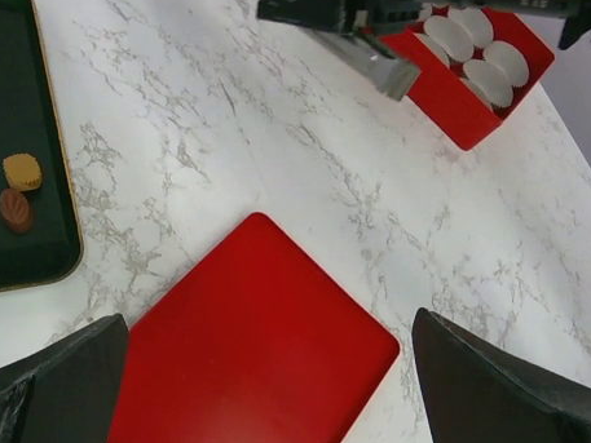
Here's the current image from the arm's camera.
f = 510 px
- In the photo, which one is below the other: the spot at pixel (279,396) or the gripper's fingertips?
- The spot at pixel (279,396) appears below the gripper's fingertips in the photo.
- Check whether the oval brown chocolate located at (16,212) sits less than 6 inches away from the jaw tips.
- no
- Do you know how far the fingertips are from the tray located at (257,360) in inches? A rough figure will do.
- It's 12 inches.
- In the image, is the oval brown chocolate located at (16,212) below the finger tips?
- No.
